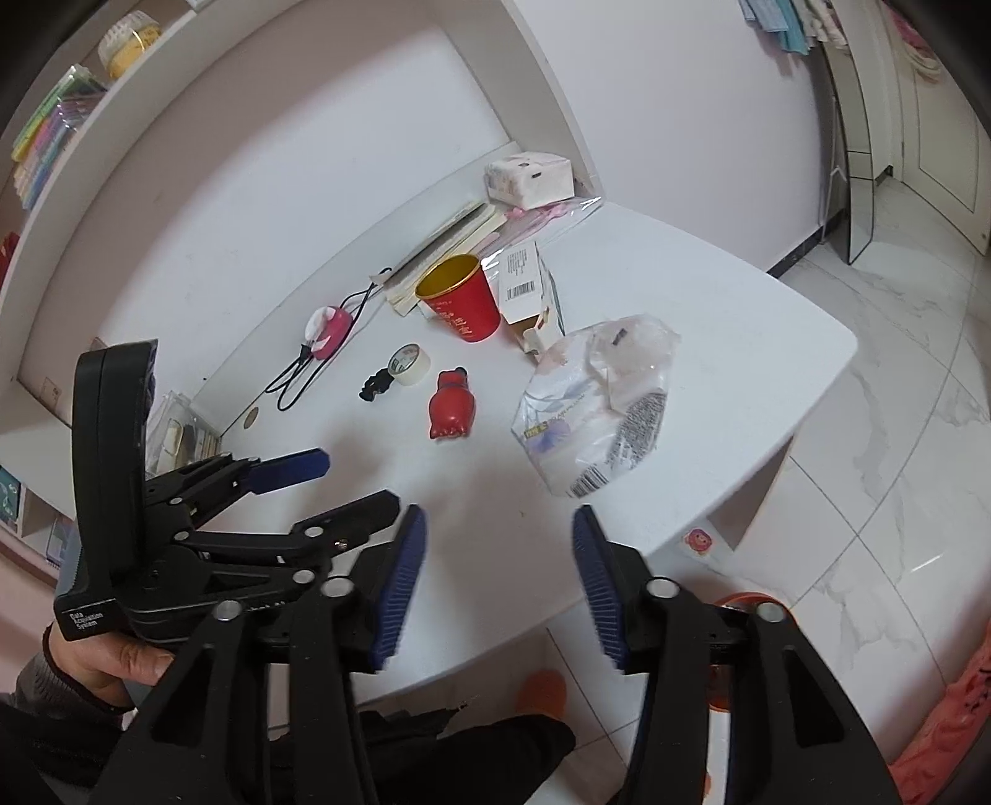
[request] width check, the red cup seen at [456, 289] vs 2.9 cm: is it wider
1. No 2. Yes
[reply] 2
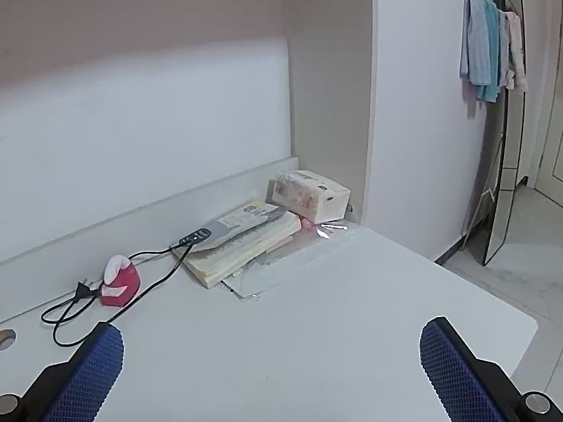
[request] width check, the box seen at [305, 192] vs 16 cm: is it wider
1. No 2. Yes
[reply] 1
